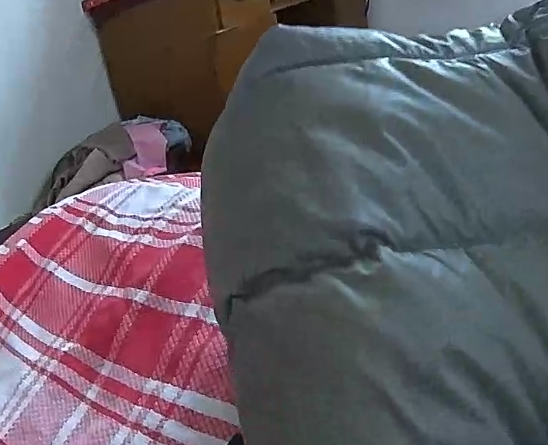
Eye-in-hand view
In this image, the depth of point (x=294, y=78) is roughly 12.5 centimetres.
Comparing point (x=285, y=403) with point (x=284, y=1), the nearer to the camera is point (x=285, y=403).
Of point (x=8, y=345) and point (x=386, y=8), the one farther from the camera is point (x=386, y=8).
